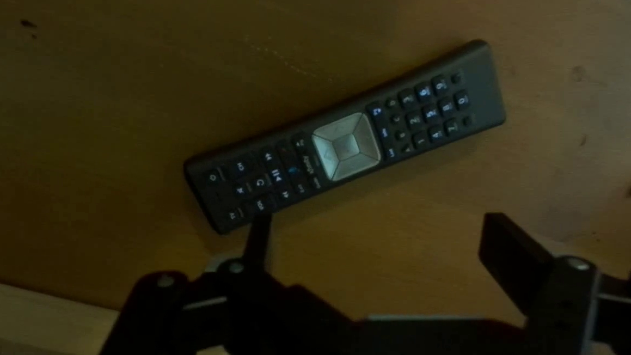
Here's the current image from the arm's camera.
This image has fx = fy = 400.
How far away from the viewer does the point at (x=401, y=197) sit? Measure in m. 0.274 m
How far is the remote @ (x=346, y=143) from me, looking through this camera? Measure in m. 0.231 m
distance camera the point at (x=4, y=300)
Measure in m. 0.251 m
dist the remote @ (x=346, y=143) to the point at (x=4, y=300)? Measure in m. 0.239 m
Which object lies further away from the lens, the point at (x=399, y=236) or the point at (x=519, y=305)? the point at (x=399, y=236)
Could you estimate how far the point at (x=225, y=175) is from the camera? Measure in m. 0.233 m
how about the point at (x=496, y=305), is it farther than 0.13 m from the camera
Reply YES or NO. YES
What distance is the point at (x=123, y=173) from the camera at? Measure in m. 0.252 m
